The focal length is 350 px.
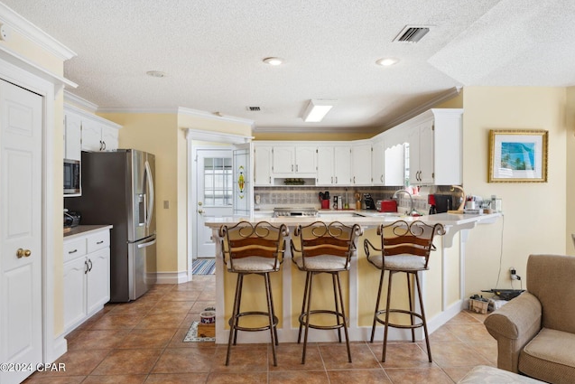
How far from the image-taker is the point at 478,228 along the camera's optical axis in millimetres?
3966

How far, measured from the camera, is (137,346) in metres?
3.04

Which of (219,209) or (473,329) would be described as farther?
(219,209)

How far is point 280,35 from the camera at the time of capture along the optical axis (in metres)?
2.70

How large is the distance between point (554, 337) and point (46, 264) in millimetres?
3451

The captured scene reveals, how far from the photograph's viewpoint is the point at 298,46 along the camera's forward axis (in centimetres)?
291

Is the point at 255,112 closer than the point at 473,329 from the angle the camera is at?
No

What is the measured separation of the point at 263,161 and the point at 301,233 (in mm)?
3880

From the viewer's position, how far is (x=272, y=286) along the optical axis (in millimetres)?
3090

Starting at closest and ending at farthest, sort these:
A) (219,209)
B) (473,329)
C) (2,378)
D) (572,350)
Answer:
1. (572,350)
2. (2,378)
3. (473,329)
4. (219,209)

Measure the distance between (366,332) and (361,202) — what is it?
4083 mm

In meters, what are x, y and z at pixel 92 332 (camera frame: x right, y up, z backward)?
(-1.85, -1.33, -3.36)

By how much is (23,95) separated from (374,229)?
114 inches

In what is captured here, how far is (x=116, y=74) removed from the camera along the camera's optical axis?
3599mm

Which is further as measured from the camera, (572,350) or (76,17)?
(76,17)

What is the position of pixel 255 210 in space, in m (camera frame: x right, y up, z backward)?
(-0.62, -0.34, -6.78)

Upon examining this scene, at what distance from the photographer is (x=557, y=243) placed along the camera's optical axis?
13.1ft

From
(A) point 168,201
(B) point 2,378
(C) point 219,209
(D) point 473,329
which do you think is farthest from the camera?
(C) point 219,209

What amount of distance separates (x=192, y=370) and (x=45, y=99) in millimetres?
2325

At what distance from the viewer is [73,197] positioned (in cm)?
417

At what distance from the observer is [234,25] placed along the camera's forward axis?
2544 millimetres

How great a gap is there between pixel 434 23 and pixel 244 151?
3.76 m

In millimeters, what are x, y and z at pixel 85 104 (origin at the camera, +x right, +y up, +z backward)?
(-2655, 1149, -4652)
